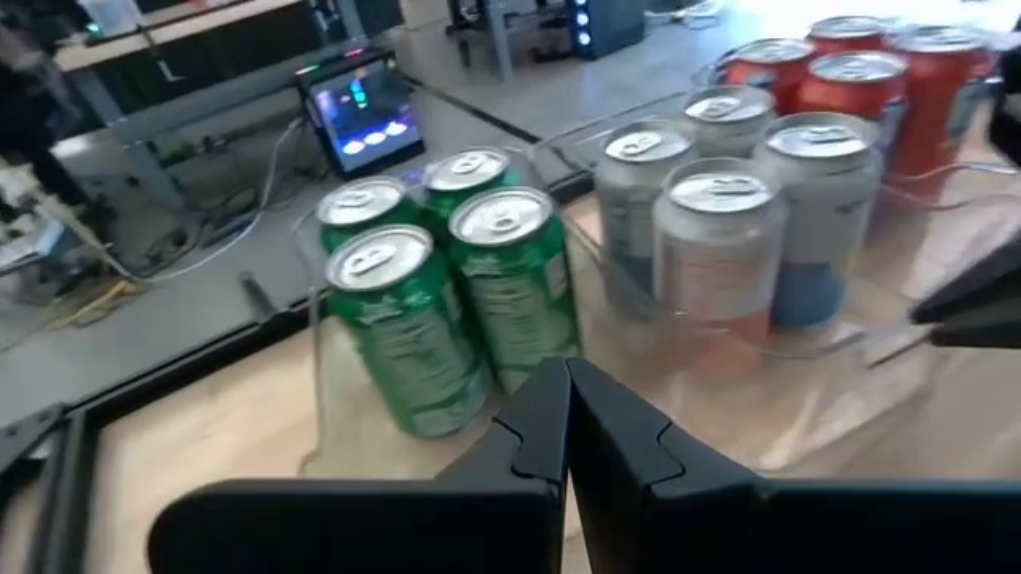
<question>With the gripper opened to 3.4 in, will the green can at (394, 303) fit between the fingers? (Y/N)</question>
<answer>Y</answer>
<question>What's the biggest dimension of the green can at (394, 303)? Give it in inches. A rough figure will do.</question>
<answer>I'd guess 5 in.</answer>
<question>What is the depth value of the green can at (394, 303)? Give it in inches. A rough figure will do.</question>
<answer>Roughly 10 in from the viewpoint.</answer>
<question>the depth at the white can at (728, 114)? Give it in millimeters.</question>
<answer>The depth is 318 mm.</answer>
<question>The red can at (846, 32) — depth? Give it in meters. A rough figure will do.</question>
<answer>About 0.38 m.</answer>
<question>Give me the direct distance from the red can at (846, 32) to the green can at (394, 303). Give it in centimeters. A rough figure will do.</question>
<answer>Somewhere around 39 cm.</answer>
